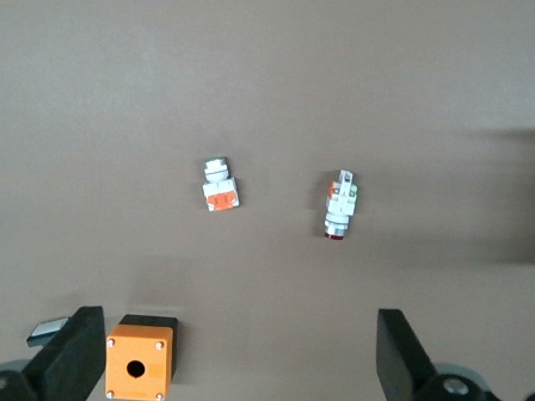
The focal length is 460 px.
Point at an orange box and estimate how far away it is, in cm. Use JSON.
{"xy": [140, 369], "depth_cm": 55.2}
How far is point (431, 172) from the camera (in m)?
0.582
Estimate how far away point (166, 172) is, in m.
0.584
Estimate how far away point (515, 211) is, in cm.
58.5
